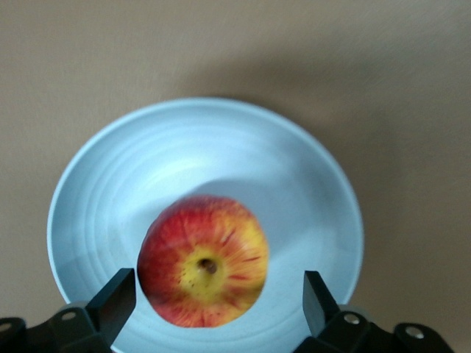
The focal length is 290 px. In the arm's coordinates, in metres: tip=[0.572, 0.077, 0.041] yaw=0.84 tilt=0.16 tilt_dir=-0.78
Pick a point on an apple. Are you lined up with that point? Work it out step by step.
Apple: pixel (204, 259)
Where the gripper would land: (219, 287)
Gap right in the image ≈ -0.006 m
Gap up in the image ≈ 0.027 m
Image right, in the arm's axes = (cos(yaw), sin(yaw)) = (cos(0.84), sin(0.84)) = (0.667, 0.745)
Image up, in the arm's axes = (-sin(yaw), cos(yaw)) = (-0.745, 0.667)
Move = gap right × image right + gap up × image up = -0.006 × (0.667, 0.745) + 0.027 × (-0.745, 0.667) = (-0.024, 0.014) m
Goal = tip + move = (0.572, 0.077) + (-0.024, 0.014) = (0.548, 0.091) m
Distance to move = √((-0.024)² + 0.014²) = 0.028 m
Lined up (within 0.02 m)? 0.028 ≥ 0.02, so no
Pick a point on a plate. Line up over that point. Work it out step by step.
Plate: pixel (294, 184)
Where the gripper would land: (219, 287)
Gap right in the image ≈ 0.049 m
Gap up in the image ≈ 0.050 m
Image right, in the arm's axes = (cos(yaw), sin(yaw)) = (cos(0.84), sin(0.84)) = (0.667, 0.745)
Image up, in the arm's axes = (-sin(yaw), cos(yaw)) = (-0.745, 0.667)
Move = gap right × image right + gap up × image up = 0.049 × (0.667, 0.745) + 0.050 × (-0.745, 0.667) = (-0.005, 0.070) m
Goal = tip + move = (0.572, 0.077) + (-0.005, 0.070) = (0.567, 0.147) m
Distance to move = √((-0.005)² + 0.070²) = 0.070 m
Lined up to begin with (within 0.02 m)? 0.070 ≥ 0.02, so no
